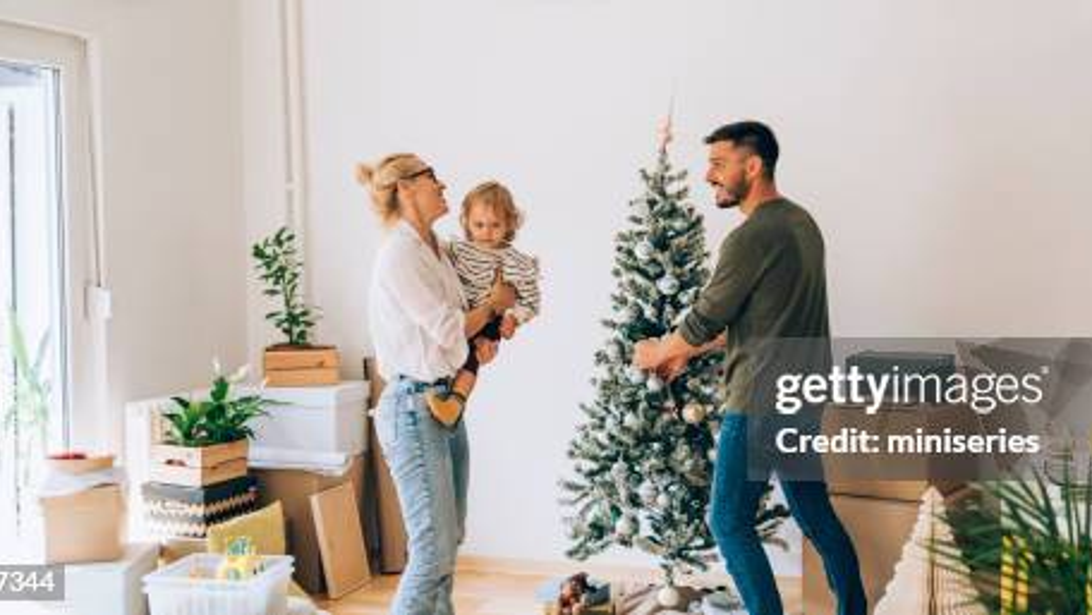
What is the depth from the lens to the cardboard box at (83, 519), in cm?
371.7
